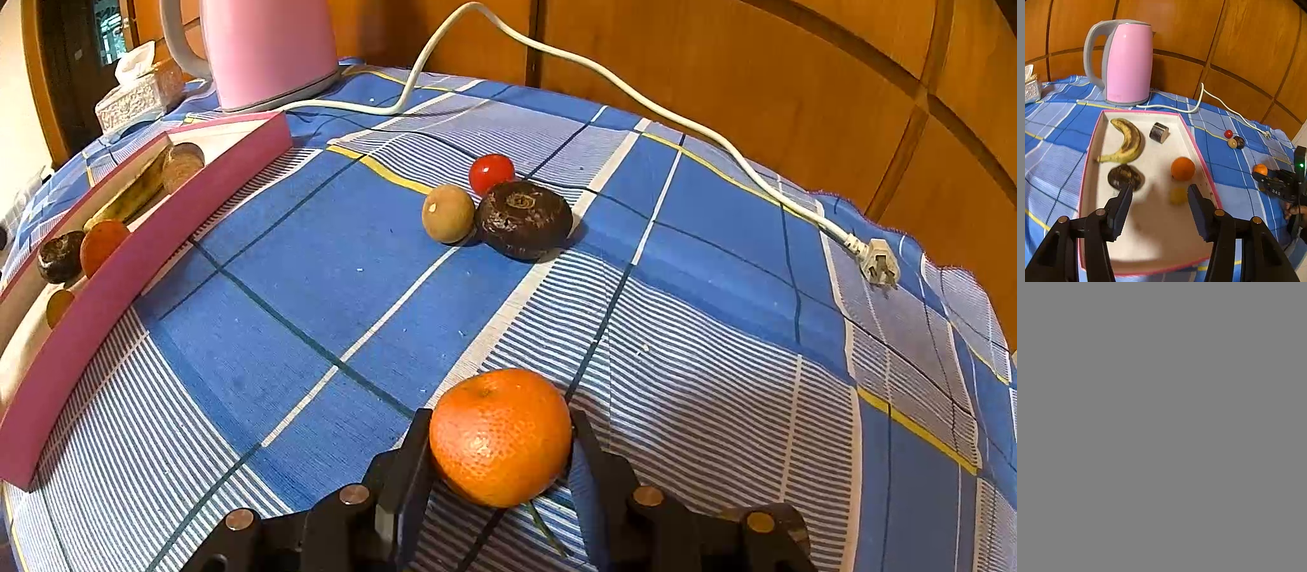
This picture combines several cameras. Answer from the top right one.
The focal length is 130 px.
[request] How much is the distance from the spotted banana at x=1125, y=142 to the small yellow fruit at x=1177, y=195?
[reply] 4.8 inches.
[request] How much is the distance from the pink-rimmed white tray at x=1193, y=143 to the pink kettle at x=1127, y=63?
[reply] 9.5 inches.
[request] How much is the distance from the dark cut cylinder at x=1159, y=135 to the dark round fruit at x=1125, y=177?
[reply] 4.3 inches.
